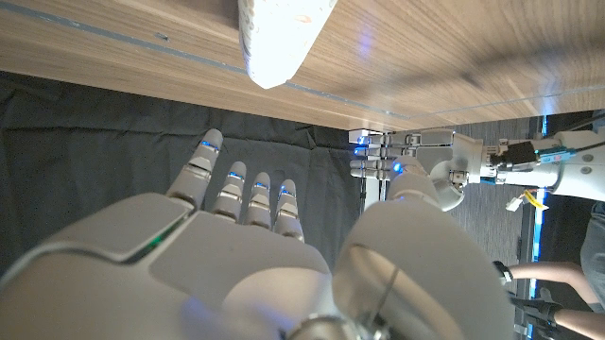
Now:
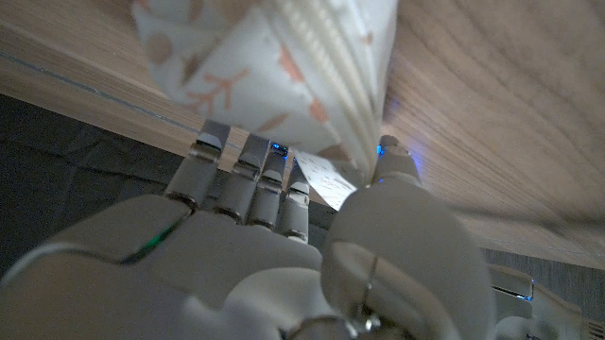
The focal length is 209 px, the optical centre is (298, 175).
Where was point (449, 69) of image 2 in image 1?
out of view
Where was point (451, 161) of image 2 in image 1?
[384, 5]
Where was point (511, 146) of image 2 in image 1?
out of view
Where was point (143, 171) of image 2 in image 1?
[91, 123]
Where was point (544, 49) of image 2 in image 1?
out of view
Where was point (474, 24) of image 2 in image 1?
out of view
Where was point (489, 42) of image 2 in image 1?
out of view
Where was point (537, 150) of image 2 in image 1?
out of view
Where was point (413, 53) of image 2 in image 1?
out of view
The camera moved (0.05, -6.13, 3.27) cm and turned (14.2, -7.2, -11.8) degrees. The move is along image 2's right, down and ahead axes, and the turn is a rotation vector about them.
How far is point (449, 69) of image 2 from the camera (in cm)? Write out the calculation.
In image 1: out of view, so can't triangulate
Depth by eye ≈ 8.8 cm
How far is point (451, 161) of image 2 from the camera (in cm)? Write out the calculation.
In image 1: (384, 5)
Lens distortion: small, but non-square pixels can throw off triangulation
Depth by eye ≈ 17.0 cm
